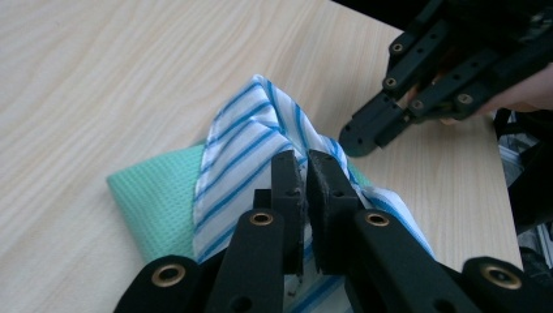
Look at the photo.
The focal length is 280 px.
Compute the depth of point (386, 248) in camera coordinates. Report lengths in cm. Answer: 6 centimeters
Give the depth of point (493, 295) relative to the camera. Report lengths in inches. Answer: 2 inches
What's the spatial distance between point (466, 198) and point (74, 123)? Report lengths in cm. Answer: 28 centimeters
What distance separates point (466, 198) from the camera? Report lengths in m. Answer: 0.22 meters
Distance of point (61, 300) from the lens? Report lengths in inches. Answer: 5 inches
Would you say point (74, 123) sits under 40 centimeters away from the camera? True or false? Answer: True
